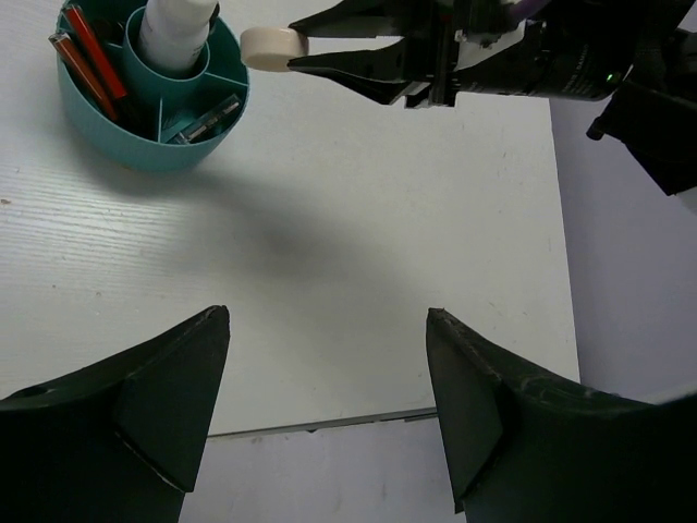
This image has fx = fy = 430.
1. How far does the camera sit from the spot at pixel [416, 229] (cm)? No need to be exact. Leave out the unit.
60
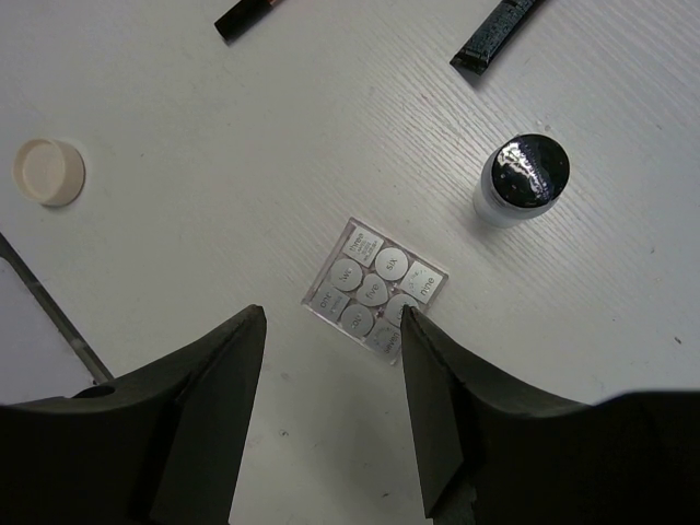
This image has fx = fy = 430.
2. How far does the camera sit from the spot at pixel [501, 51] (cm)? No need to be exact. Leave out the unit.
25
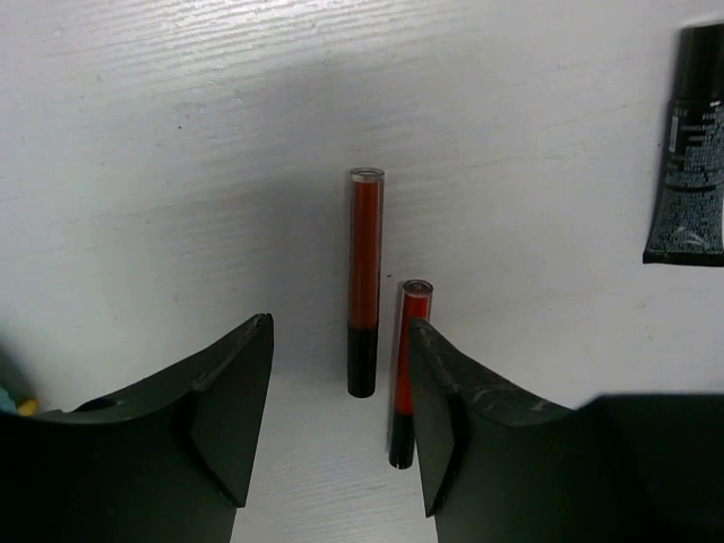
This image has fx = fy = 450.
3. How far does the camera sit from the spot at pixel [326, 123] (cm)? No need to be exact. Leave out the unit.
16
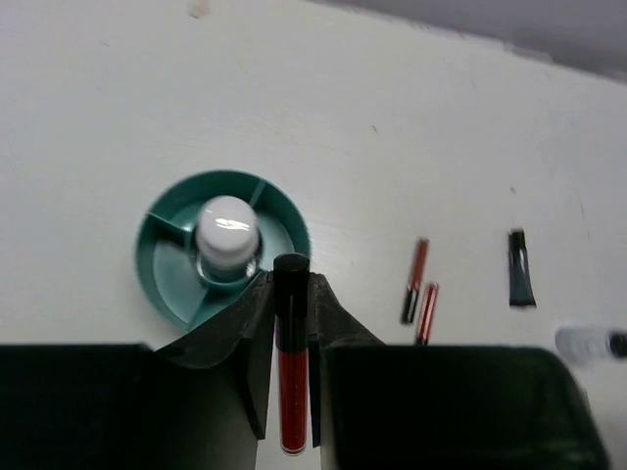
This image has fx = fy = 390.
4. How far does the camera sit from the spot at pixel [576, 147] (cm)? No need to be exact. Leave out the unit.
55
